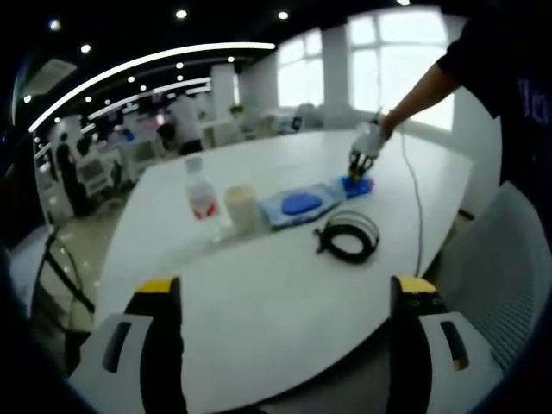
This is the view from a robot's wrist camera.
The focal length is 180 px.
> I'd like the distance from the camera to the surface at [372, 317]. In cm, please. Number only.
19.8
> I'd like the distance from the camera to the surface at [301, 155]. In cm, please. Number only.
84.8
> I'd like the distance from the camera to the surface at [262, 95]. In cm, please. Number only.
469.9
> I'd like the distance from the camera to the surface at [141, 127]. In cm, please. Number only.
223.1
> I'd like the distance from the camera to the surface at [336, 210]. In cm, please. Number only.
43.8
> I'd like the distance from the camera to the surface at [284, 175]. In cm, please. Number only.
64.0
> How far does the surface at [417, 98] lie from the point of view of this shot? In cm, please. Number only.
30.0
